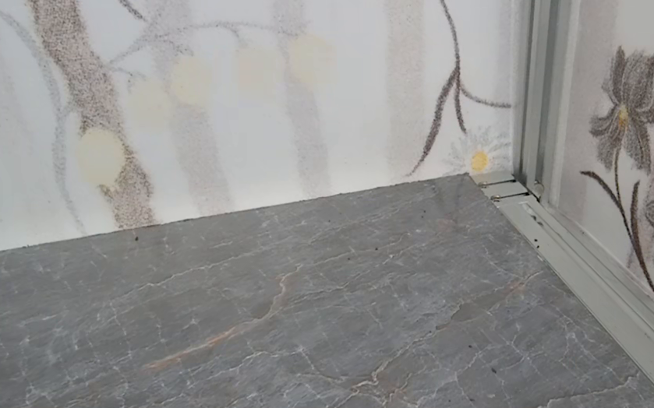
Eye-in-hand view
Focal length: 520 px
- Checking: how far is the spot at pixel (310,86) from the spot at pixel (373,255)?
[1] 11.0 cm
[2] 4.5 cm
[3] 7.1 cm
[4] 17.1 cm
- [4] 17.1 cm
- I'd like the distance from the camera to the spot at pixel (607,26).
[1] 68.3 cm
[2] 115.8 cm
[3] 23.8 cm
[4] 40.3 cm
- [4] 40.3 cm
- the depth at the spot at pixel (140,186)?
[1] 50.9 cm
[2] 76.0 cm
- [1] 50.9 cm
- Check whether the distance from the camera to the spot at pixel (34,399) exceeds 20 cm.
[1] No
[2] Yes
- [2] Yes
